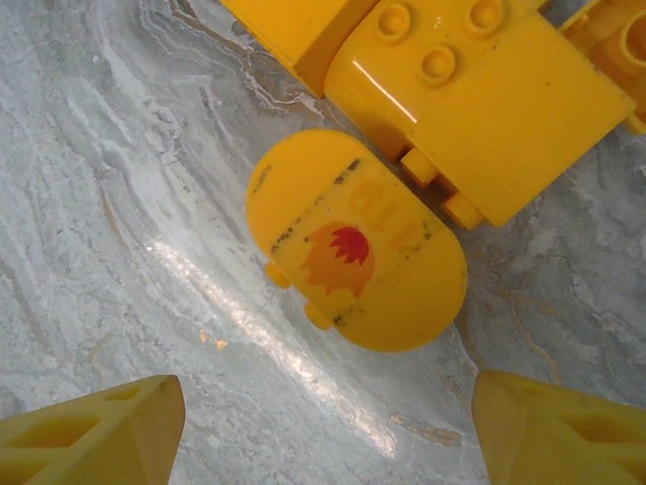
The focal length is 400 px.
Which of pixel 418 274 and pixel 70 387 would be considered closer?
pixel 418 274

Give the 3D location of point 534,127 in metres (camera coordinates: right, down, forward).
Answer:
(0.047, -0.026, 0.088)

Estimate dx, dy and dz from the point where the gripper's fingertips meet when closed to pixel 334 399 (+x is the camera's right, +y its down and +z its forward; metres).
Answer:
(0.003, 0.019, 0.043)

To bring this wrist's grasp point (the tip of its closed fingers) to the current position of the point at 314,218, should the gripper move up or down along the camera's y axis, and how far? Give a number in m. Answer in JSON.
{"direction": "up", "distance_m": 0.042}

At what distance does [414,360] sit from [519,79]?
0.09 metres

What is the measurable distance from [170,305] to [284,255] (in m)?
0.07

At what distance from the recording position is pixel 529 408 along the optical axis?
0.231 ft

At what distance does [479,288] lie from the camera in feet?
0.40

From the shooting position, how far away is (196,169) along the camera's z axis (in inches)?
5.53

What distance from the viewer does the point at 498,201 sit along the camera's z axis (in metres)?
0.09

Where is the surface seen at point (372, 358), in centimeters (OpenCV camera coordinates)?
(1.6, 3.9, 13.3)

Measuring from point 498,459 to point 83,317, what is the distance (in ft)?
0.50

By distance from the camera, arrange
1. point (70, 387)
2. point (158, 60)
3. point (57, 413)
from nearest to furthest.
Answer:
point (57, 413), point (158, 60), point (70, 387)

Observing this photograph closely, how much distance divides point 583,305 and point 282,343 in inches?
3.81

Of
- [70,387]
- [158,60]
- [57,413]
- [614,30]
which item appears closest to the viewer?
[57,413]

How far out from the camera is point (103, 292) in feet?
0.50

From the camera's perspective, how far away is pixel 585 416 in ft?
0.23

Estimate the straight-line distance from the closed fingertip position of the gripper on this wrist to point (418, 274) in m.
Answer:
0.04

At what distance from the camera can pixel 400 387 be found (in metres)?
0.13

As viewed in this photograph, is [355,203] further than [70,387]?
No

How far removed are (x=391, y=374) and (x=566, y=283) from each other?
2.42 inches

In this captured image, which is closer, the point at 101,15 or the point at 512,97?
the point at 512,97

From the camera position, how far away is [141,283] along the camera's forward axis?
0.15 m

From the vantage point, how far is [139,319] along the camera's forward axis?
0.495 ft

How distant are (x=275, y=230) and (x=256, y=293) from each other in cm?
4.3

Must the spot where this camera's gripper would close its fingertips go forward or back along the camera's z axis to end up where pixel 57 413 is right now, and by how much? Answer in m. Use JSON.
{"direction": "back", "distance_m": 0.022}

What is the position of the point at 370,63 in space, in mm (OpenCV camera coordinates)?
(12, -48, 105)
